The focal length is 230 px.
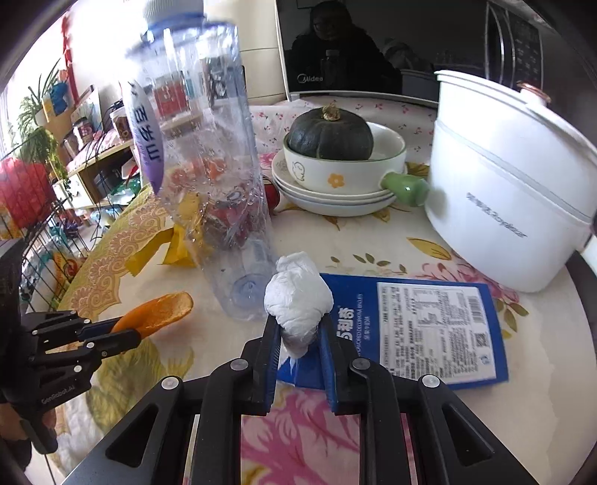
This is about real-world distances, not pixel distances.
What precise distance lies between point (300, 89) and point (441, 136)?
0.23 m

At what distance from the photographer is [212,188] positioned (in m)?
0.10

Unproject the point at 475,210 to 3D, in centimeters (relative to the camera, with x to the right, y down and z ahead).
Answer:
(15.2, -4.5, 15.3)

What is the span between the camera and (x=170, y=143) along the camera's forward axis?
0.07 m

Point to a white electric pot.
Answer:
(504,194)

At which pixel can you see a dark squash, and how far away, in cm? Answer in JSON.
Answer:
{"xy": [330, 134], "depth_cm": 21.1}

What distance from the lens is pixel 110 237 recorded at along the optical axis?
0.961 feet

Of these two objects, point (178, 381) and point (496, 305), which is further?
point (496, 305)

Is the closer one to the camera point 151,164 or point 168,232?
point 151,164

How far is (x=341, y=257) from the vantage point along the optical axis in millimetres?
218

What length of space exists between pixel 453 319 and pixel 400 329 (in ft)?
0.15

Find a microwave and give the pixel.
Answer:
(355, 49)

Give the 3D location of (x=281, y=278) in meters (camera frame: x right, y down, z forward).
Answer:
(-0.010, 0.009, 0.124)

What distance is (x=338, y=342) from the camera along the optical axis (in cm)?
9.2

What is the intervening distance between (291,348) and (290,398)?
0.05 metres

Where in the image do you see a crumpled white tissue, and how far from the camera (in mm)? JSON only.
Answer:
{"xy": [299, 295], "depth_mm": 115}

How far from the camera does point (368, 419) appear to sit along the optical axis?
5.2cm

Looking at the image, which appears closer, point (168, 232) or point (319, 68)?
point (168, 232)

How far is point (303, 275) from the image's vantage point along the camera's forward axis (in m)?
0.13

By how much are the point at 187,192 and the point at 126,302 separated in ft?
0.64

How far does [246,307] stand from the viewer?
0.17 meters
